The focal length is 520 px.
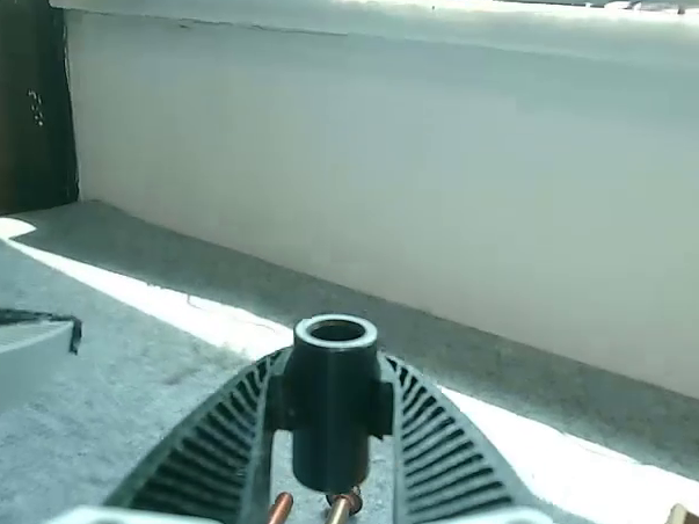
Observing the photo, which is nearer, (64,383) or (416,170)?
(64,383)

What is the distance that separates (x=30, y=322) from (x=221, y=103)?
17.31 inches

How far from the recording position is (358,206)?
0.531m

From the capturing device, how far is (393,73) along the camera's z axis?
1.549 feet

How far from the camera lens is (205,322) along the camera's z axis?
18.20 inches

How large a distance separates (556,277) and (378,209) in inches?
7.06

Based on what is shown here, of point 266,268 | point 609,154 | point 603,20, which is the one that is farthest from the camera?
point 266,268

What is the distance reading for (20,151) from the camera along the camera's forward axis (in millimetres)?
675

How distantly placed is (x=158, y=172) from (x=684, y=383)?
60.5 centimetres

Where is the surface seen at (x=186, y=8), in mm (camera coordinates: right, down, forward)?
(-165, -256, 535)

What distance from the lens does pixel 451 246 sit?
0.492 m

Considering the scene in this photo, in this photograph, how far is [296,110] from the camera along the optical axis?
535mm

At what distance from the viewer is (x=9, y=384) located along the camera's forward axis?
0.513 feet

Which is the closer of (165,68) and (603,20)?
(603,20)

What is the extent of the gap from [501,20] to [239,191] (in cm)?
33.9

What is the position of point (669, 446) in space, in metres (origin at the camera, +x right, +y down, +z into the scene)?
(0.223, 0.129, 0.360)

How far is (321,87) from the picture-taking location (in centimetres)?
51.3

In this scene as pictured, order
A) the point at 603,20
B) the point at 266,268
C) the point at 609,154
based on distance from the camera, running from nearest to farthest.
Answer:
the point at 603,20 → the point at 609,154 → the point at 266,268

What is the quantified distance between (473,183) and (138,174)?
0.442 meters

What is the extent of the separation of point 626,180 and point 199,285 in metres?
0.397

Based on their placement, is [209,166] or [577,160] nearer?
[577,160]

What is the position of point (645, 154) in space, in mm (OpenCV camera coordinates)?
(224, -81, 392)

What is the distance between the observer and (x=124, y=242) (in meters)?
0.621
